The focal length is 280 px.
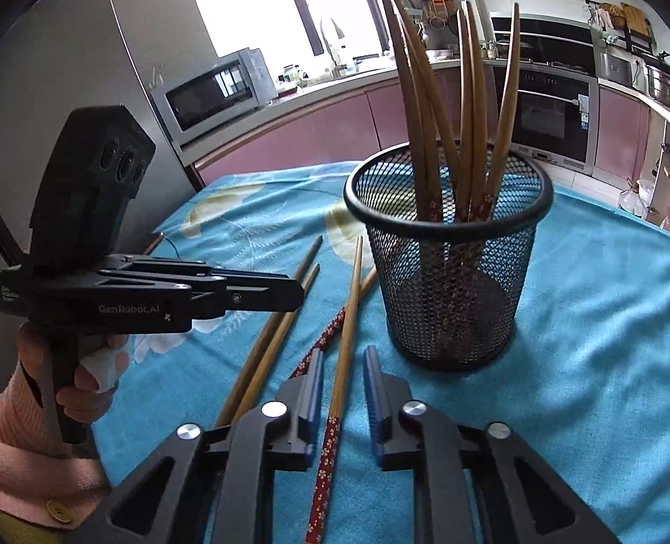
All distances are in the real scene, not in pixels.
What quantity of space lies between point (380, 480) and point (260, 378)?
3.86 inches

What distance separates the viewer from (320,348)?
172mm

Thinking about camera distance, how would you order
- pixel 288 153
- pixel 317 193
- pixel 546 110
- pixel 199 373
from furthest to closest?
pixel 546 110 > pixel 288 153 > pixel 317 193 > pixel 199 373

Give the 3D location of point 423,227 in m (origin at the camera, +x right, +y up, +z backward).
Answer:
(0.027, 0.014, -0.081)

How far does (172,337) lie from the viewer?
227mm

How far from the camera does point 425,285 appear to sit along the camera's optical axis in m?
0.10

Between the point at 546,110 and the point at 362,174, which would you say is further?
the point at 546,110

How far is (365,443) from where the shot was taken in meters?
0.12

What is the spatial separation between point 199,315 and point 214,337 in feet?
0.38

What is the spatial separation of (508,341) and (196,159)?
2.661ft

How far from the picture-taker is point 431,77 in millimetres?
117

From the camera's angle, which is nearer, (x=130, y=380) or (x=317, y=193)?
(x=130, y=380)

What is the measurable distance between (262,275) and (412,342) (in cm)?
9.2

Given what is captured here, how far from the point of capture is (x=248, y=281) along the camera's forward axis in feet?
0.48

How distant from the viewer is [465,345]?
12.3 cm

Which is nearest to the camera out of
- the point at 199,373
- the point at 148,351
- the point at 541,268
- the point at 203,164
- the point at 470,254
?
the point at 470,254

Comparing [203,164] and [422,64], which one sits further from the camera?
[203,164]

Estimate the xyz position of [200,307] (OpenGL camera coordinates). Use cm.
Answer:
(-5.8, -1.5, -10.9)

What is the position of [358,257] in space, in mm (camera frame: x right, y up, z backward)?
(19, 12, -226)

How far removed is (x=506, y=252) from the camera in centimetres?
8.7

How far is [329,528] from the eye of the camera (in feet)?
0.30

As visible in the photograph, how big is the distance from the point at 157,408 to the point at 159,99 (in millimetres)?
942
